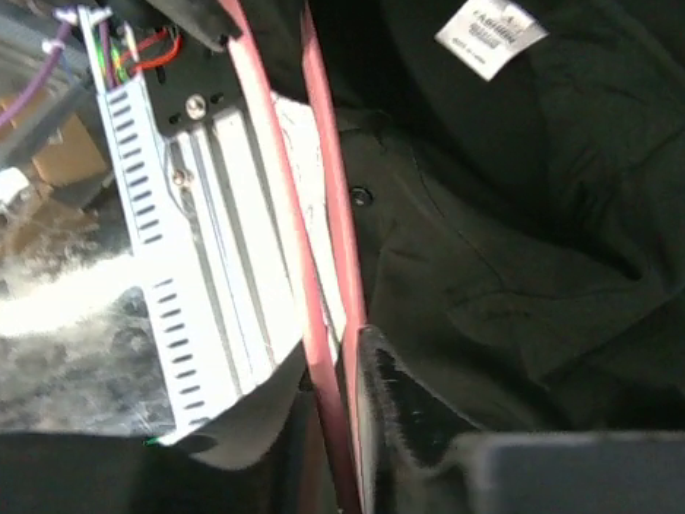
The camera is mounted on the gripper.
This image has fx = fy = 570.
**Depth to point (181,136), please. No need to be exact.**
~0.40 meters

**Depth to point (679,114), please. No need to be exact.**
~0.21 meters

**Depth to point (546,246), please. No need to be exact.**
~0.25 meters

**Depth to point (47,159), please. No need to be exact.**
~0.44 meters

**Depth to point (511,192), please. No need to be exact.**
~0.26 meters

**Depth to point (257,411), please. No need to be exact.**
~0.09 meters

